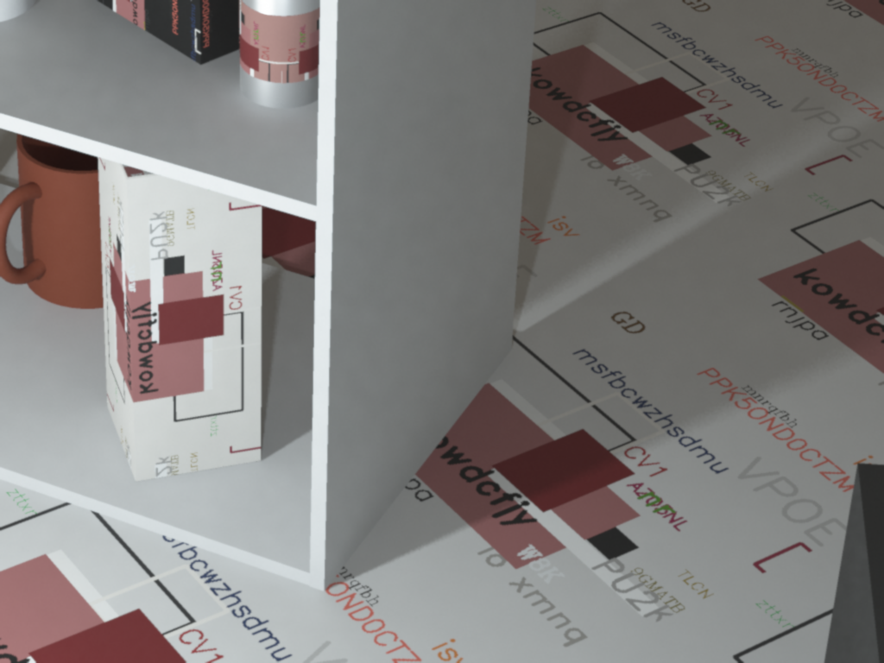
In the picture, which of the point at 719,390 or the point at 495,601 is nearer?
the point at 495,601

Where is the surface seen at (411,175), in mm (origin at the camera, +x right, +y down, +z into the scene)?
(-16, -80, 1390)

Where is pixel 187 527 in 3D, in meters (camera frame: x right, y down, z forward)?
(-0.138, 0.107, 1.469)

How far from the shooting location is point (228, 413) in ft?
4.894

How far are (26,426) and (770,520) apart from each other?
42.4 centimetres

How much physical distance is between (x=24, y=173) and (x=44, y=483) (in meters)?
0.206

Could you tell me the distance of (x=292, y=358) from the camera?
62.99 inches

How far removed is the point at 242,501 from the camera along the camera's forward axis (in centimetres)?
148.9

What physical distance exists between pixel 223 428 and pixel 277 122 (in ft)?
0.683

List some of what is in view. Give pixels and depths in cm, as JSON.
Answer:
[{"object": "box", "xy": [180, 322], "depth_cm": 144.6}]

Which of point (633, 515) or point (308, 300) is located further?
point (308, 300)

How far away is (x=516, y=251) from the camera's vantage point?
1587 mm

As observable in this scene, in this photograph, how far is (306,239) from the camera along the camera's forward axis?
172.0cm

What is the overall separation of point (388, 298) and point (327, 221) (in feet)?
0.360

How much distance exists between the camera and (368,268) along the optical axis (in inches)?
53.93

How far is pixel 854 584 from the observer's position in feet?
4.138

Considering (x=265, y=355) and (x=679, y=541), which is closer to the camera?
(x=679, y=541)

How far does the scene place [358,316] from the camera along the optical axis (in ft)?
4.516
